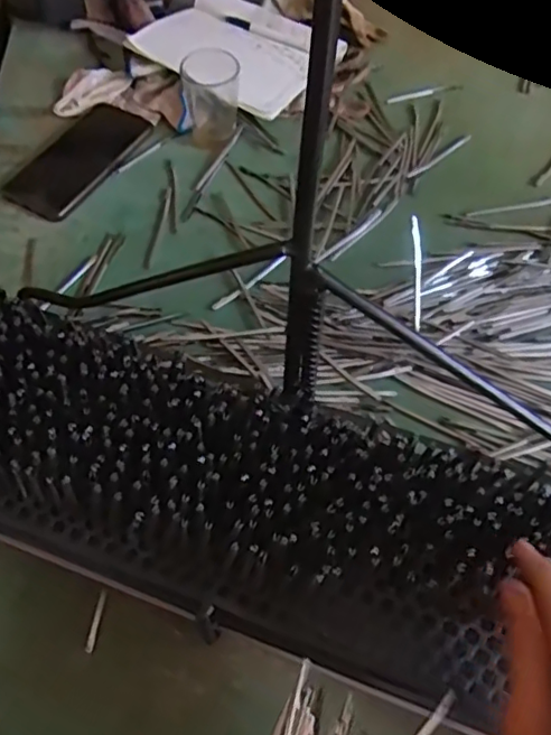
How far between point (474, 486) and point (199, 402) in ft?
0.534

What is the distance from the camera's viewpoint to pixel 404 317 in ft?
1.820

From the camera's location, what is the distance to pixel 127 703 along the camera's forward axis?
39.5 cm

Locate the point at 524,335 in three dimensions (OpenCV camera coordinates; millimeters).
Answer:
(215, -28, 546)

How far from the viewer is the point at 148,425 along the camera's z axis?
36.3 cm

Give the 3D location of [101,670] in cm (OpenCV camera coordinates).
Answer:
(-11.1, 19.3, 40.5)

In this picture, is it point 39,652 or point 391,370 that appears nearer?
point 39,652

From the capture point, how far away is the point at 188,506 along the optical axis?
13.42 inches

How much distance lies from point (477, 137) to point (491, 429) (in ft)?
1.174

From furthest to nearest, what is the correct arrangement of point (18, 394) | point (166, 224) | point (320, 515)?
1. point (166, 224)
2. point (18, 394)
3. point (320, 515)

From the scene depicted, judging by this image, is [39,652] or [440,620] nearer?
[440,620]

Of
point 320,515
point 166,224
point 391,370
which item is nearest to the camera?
point 320,515

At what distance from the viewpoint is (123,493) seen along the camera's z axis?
34.5cm

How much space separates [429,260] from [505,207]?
0.391 feet

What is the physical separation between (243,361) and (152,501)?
0.683 ft

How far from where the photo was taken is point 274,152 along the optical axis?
26.23 inches

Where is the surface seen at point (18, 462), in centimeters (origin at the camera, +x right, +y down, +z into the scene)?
(-14.6, 5.4, 35.6)

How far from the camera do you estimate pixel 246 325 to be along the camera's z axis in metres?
0.565

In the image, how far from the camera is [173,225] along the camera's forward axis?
0.613 meters

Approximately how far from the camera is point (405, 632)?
1.141 feet

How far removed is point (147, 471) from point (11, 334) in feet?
0.441

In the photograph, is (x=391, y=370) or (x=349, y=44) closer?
(x=391, y=370)

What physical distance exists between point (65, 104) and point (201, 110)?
0.521 ft
